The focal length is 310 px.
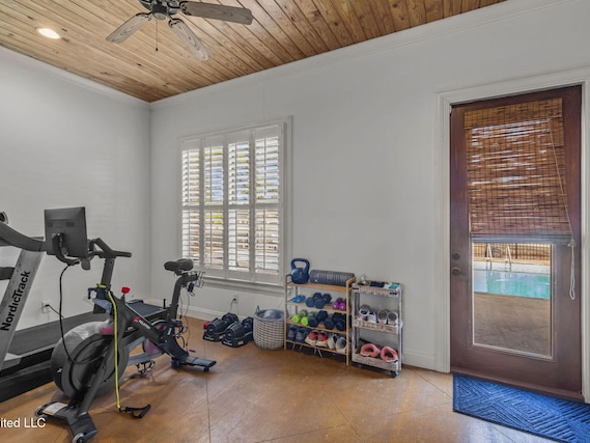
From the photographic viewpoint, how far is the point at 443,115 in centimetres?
288

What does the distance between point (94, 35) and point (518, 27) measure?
12.3ft

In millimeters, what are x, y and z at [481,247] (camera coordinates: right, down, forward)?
(1639, 228, 2816)

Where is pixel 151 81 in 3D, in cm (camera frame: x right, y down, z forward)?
(-184, -179, 398)

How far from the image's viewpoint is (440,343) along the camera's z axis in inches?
113

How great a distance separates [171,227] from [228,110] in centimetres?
185

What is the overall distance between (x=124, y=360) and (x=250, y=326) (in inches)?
56.7

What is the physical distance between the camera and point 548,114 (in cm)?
259

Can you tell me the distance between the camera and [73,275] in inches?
148

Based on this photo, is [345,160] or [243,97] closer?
[345,160]

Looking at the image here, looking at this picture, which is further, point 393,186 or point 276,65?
point 276,65

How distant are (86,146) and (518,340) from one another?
507 centimetres

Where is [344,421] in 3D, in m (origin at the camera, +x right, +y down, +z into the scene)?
(0.34, 1.37, 2.16)

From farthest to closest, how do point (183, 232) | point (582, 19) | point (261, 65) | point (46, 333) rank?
point (183, 232), point (261, 65), point (46, 333), point (582, 19)

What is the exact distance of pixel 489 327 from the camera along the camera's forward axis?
9.16ft

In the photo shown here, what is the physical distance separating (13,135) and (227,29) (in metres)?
2.53

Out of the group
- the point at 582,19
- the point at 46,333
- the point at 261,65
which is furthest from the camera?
the point at 261,65

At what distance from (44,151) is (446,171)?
14.0 feet

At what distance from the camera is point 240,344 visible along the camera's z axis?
3408 millimetres

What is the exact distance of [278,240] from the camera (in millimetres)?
3685

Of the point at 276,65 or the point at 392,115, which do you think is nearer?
the point at 392,115

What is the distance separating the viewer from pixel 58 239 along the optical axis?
6.51ft

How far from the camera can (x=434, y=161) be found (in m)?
2.89
